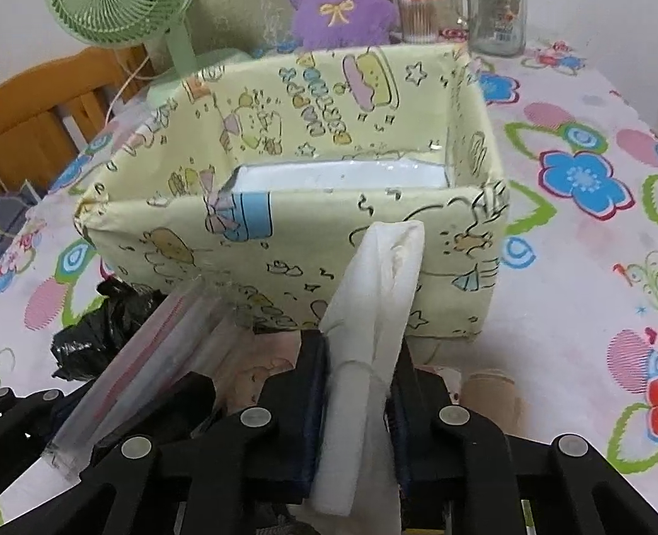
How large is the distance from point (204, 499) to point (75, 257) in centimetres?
32.8

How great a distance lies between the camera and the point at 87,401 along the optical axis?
0.104 meters

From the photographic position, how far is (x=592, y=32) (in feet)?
1.498

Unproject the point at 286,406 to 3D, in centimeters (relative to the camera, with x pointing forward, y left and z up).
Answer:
(8.6, 1.0, -3.2)

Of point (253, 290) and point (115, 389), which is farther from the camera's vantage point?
point (253, 290)

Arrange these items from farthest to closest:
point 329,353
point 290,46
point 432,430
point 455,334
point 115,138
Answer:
point 290,46 → point 115,138 → point 455,334 → point 329,353 → point 432,430

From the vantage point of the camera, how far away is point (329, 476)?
0.070m

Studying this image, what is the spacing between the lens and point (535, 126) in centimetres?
30.1

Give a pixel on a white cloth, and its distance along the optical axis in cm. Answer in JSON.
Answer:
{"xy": [371, 317], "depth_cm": 9.4}

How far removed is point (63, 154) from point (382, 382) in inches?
38.77

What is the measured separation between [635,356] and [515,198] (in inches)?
5.46

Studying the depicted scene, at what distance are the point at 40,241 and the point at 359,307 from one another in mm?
405

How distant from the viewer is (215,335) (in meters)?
0.159

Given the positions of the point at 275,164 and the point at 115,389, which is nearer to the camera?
the point at 115,389

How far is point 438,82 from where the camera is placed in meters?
0.226

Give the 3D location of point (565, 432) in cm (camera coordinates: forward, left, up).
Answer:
(14.8, -11.0, -8.1)

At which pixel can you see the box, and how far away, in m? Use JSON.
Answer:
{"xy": [292, 247], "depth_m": 0.150}

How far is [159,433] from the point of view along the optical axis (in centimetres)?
10.3

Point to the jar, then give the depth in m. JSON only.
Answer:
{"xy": [497, 5], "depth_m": 0.362}

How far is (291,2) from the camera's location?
447mm
